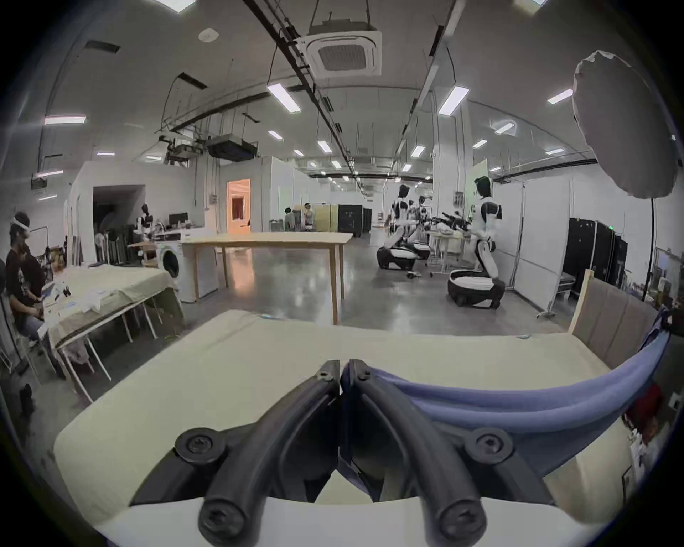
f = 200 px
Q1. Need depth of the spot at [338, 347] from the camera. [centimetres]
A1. approx. 73.7 cm

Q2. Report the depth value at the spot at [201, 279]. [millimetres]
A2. approx. 2046 mm

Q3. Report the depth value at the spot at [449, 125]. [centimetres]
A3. approx. 423.0 cm

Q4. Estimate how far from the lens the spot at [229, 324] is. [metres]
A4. approx. 0.840 m

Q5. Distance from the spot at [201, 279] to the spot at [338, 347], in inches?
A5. approx. 83.7 in

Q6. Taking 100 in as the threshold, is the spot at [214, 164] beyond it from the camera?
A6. yep

